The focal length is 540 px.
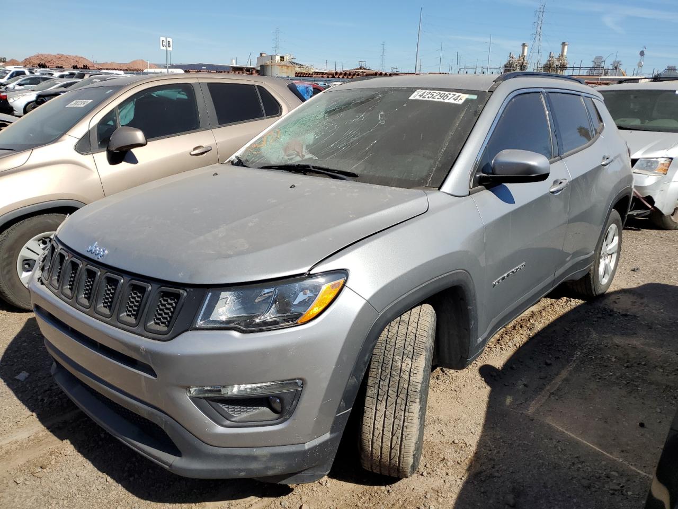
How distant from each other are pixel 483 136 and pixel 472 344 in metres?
1.07

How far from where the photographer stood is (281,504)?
238 centimetres

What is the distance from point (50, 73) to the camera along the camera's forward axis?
96.4 ft

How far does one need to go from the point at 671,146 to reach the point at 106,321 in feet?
22.6

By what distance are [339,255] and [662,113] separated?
716 cm

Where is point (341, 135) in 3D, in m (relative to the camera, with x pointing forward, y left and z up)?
(3.18, -0.02, 0.70)

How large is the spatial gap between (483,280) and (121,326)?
165 cm

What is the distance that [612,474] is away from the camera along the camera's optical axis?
2.53 meters

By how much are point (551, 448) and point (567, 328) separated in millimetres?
1583

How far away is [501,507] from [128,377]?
5.42 feet

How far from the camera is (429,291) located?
2.28m

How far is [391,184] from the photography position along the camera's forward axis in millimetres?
2689

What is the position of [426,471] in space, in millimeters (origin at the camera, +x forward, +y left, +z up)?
(2562, -417, -1030)

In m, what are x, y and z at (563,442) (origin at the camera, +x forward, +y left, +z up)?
(2.77, -1.15, -0.97)

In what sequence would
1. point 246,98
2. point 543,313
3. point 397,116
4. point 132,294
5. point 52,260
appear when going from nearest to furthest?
point 132,294
point 52,260
point 397,116
point 543,313
point 246,98

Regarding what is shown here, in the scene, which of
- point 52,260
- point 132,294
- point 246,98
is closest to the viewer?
point 132,294

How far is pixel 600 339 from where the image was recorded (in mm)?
3918

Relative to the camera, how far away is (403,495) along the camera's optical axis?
7.93 feet

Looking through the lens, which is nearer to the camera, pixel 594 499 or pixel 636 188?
pixel 594 499

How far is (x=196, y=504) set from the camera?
7.76ft

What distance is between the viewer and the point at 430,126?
2928mm

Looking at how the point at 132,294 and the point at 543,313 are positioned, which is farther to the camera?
the point at 543,313

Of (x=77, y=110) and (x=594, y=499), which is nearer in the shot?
(x=594, y=499)
